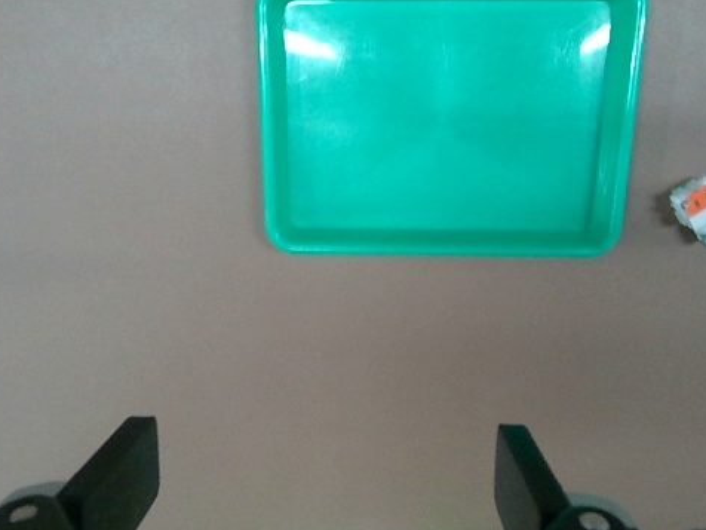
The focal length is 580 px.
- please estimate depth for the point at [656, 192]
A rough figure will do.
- 55cm
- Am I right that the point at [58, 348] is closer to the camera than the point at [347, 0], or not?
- no
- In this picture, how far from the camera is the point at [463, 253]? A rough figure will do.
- 55cm
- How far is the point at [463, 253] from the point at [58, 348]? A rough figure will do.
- 44cm
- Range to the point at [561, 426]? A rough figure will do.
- 63cm
